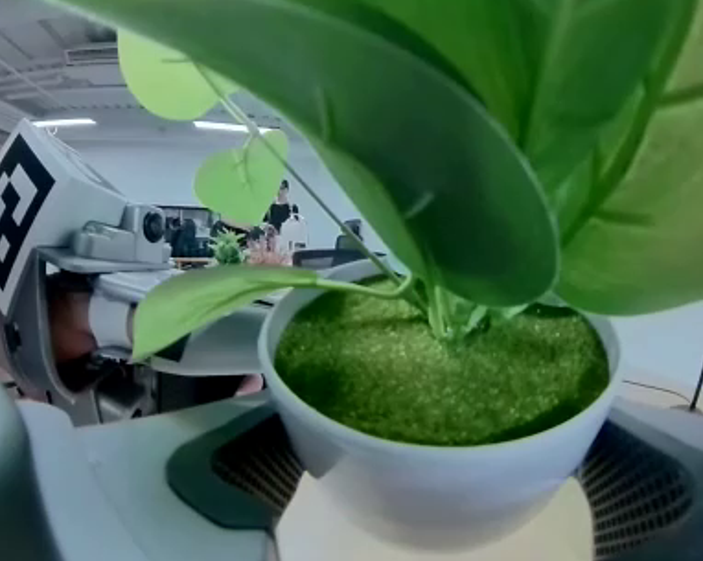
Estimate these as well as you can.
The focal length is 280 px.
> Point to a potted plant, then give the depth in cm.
(460,149), 4.0 centimetres
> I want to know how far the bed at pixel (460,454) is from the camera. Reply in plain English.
I don't see any bed in this image.
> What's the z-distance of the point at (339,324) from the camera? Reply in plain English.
The depth is 8.5 centimetres.
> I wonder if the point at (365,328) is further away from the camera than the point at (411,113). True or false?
true
